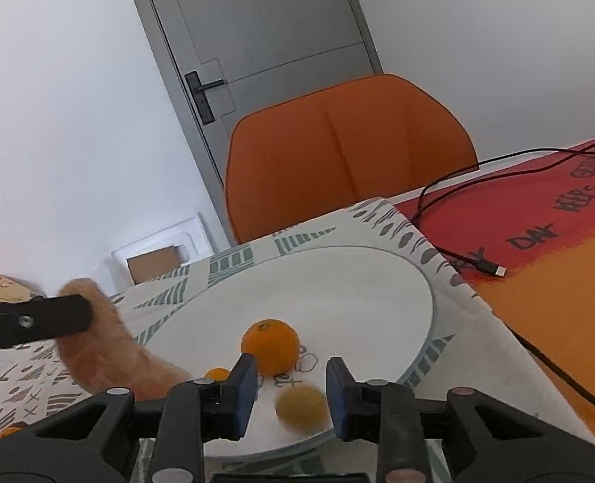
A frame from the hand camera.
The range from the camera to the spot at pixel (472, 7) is 79.3 centimetres.
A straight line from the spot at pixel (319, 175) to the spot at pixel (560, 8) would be 58.8 centimetres long.
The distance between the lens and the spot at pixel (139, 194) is 162.7 centimetres.
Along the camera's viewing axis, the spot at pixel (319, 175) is 73.4 centimetres out.
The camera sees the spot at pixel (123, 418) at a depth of 7.5 centimetres.
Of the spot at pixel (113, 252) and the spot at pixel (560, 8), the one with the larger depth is the spot at pixel (113, 252).
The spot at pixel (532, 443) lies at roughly 5.7 centimetres from the camera.
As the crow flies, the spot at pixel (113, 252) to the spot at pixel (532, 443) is 184.8 centimetres.
